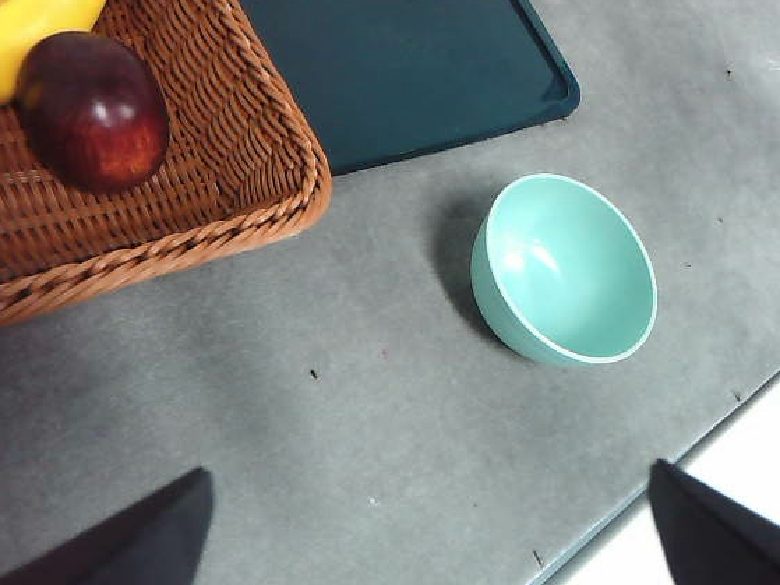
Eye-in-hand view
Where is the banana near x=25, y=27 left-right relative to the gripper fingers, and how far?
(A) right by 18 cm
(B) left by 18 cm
(B) left by 18 cm
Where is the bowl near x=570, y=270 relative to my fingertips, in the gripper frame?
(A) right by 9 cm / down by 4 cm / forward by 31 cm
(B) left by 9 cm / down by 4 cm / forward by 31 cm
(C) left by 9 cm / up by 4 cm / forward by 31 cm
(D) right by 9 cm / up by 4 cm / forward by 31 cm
(A) right by 9 cm / down by 4 cm / forward by 31 cm
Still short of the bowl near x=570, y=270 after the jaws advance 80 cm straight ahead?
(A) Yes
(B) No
(B) No
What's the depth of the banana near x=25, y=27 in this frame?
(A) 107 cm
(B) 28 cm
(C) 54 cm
(B) 28 cm
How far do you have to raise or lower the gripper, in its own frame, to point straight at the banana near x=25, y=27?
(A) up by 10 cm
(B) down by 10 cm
(A) up by 10 cm
